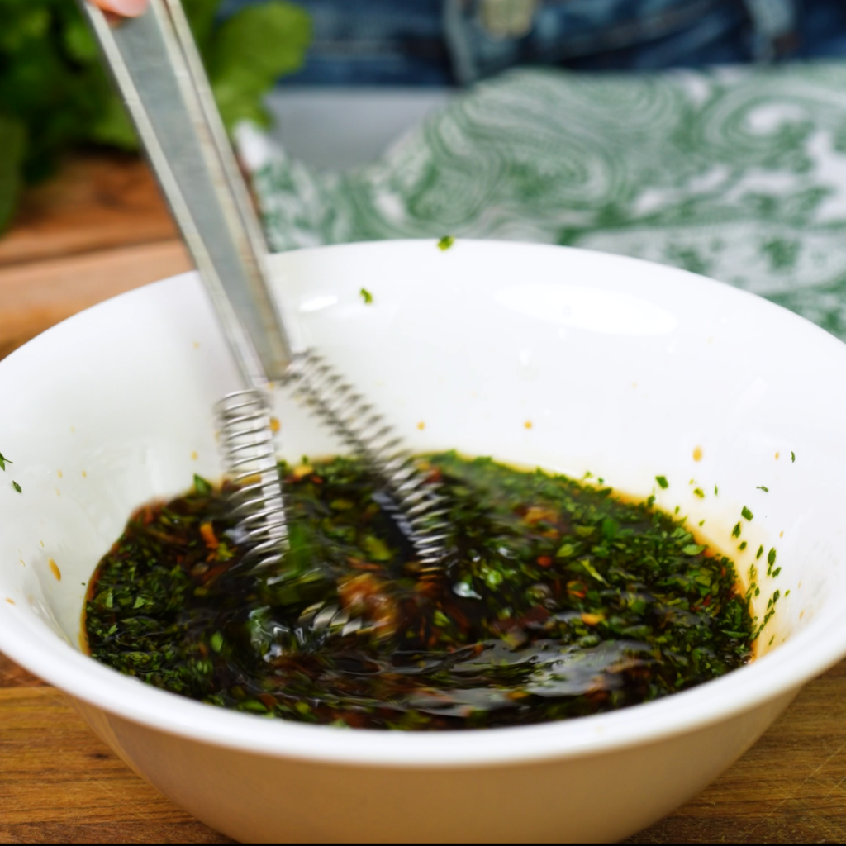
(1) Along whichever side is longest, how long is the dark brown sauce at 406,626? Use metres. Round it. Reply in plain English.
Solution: Tip to tip, the dark brown sauce at 406,626 measures about 0.13 m.
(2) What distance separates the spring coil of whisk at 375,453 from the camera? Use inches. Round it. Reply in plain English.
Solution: Seen from the camera, the spring coil of whisk at 375,453 lies at a depth of 14 in.
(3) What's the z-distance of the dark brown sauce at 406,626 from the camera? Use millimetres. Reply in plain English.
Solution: The dark brown sauce at 406,626 is at a depth of 310 mm.
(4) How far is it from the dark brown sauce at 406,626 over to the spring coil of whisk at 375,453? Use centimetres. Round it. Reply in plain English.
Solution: The distance of the dark brown sauce at 406,626 from the spring coil of whisk at 375,453 is about 6 cm.
